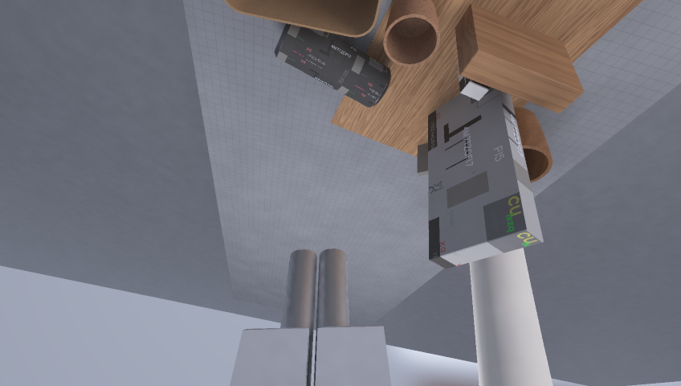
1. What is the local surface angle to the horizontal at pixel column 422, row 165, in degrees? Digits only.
90
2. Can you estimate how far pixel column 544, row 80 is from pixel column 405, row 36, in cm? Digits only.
15.5
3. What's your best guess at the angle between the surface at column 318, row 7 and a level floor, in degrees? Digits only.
90
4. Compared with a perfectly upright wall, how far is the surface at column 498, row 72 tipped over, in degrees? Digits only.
90
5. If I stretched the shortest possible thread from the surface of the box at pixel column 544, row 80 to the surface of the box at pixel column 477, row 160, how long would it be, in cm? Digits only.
2.6
